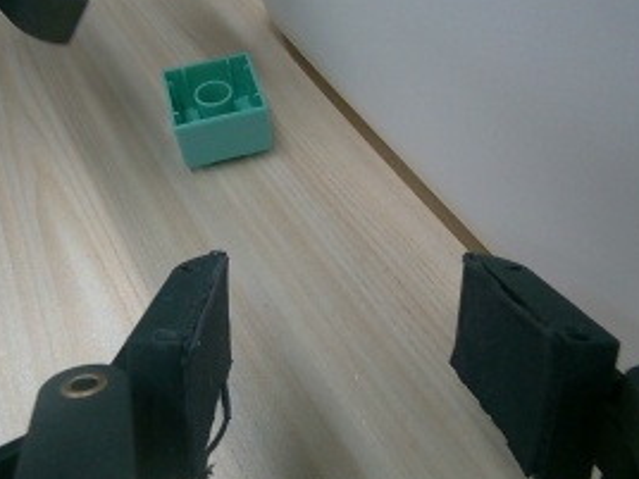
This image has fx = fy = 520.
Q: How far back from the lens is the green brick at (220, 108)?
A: Approx. 17.6 centimeters
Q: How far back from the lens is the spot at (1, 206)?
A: Approx. 17.9 centimeters
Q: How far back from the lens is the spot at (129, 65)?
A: Approx. 22.2 centimeters
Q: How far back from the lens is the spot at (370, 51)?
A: Approx. 16.1 centimeters
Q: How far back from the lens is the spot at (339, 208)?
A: Approx. 17.5 centimeters
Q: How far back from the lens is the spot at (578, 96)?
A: Approx. 10.0 centimeters
